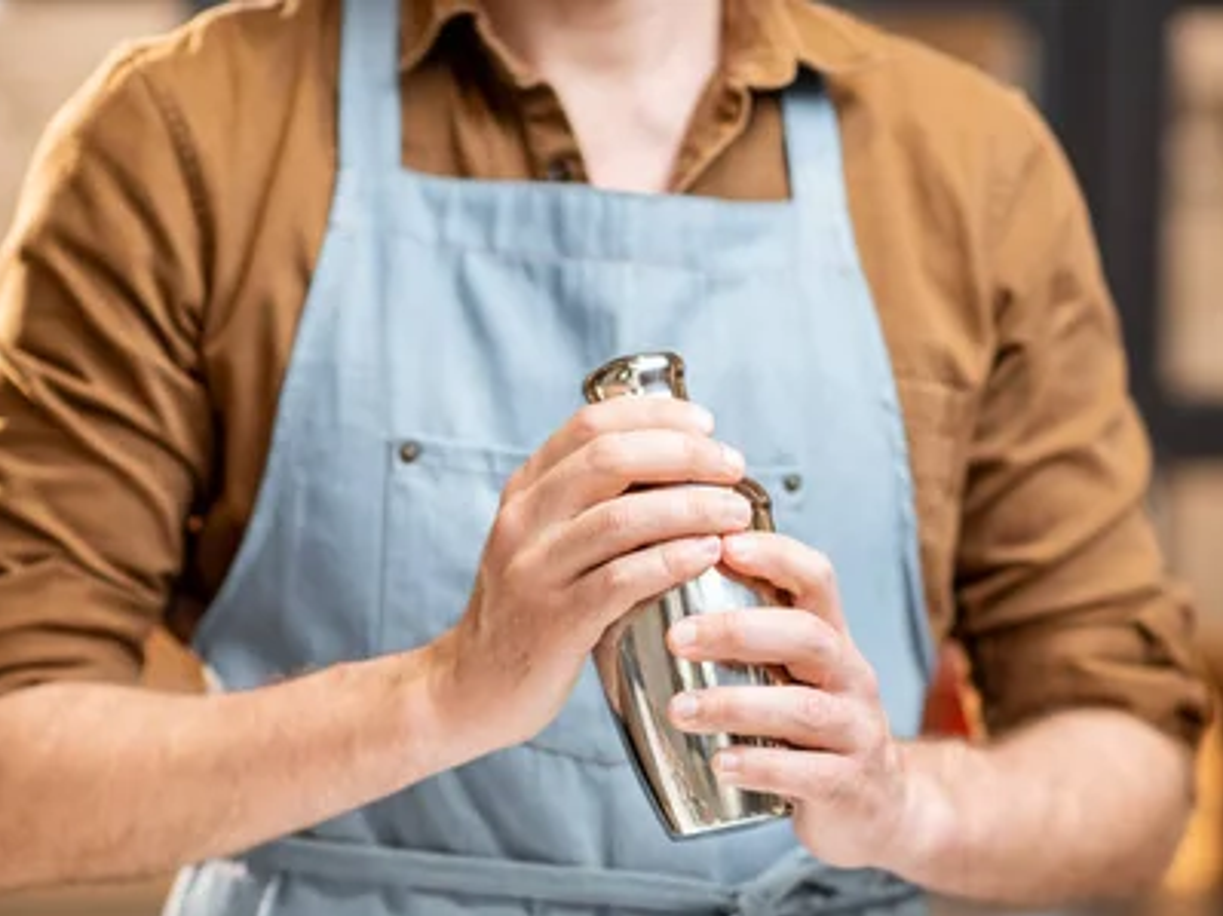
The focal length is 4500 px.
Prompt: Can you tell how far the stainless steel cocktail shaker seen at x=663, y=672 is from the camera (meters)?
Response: 1.80 metres

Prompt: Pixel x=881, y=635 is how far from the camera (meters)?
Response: 2.09 metres

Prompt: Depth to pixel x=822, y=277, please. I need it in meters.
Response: 2.09 metres

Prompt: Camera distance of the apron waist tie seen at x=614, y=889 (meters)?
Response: 2.03 metres

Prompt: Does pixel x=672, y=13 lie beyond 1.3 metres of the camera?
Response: yes

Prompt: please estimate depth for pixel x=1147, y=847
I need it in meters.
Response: 2.13 metres

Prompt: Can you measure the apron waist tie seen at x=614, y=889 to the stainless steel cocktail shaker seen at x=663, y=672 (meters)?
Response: 0.26 metres

